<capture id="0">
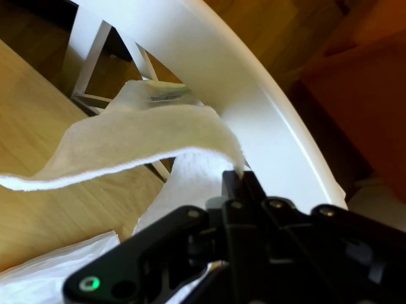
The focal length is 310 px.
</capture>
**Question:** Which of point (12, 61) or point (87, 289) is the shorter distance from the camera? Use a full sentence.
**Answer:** In the comparison between point (12, 61) and point (87, 289), the closer to the camera is point (87, 289).

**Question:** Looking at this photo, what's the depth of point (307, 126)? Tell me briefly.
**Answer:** The camera's distance to point (307, 126) comes out to 145.3 cm.

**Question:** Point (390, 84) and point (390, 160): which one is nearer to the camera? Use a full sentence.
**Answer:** Looking at point (390, 84) and point (390, 160), what sits nearer the lens is point (390, 84).

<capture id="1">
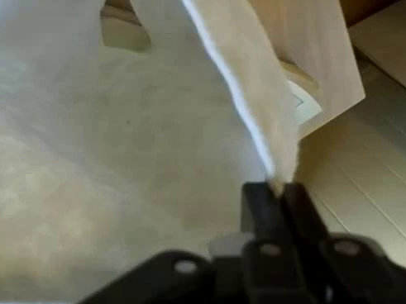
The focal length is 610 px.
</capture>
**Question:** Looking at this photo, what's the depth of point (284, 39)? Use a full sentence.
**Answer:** From the viewpoint of this photo, point (284, 39) is 49.4 cm away.

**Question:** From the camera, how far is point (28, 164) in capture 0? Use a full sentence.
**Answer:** Seen from the camera, point (28, 164) in capture 0 lies at a depth of 37.4 cm.

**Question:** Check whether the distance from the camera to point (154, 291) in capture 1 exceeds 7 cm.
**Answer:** yes

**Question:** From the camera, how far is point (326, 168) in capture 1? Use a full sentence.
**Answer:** The distance between the lens and point (326, 168) in capture 1 is 133.2 cm.

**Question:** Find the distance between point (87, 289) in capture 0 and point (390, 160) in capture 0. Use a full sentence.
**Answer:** Point (87, 289) in capture 0 and point (390, 160) in capture 0 sit about 118.4 cm from each other.

